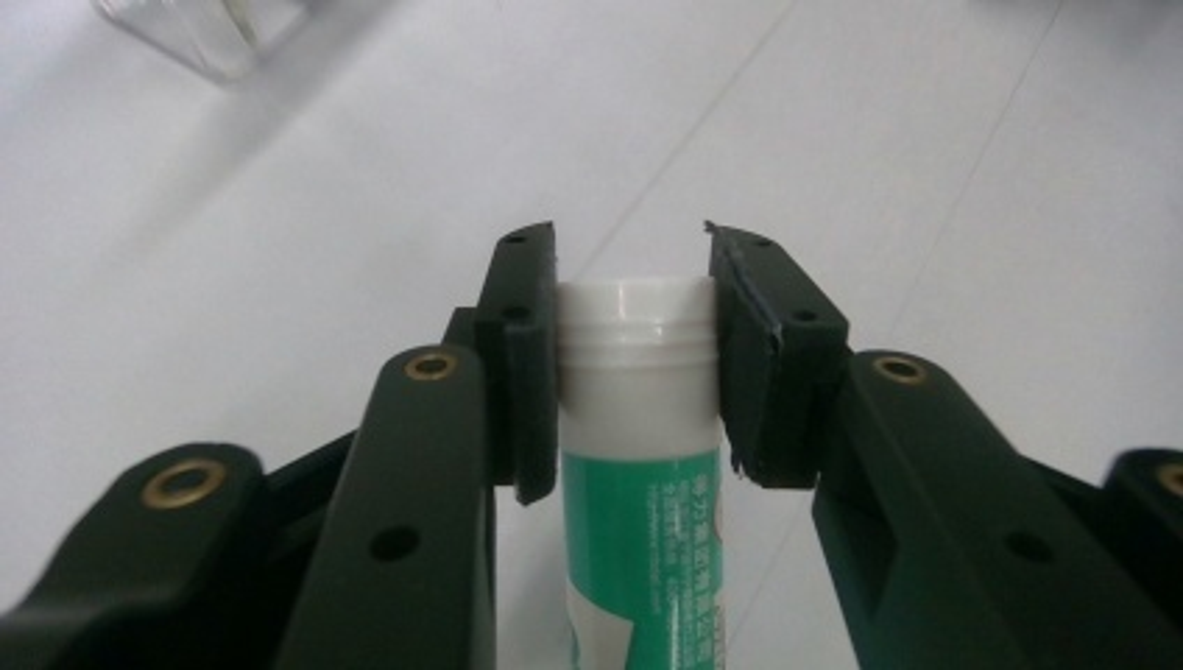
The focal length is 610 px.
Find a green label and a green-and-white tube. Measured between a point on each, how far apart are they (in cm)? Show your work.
Green label: pixel (643, 506), depth ≈ 9.9 cm
Green-and-white tube: pixel (637, 378), depth ≈ 9.8 cm
Gap in the image plane ≈ 2.1 cm
Depth gap = 9.9 - 9.8 = 0.1 cm
Total distance = √(gap in the image plane² + depth gap²) = √(2.1² + 0.1²) = 2.1 cm
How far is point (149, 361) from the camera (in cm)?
16.5
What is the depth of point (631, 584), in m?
0.099
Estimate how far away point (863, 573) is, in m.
0.073
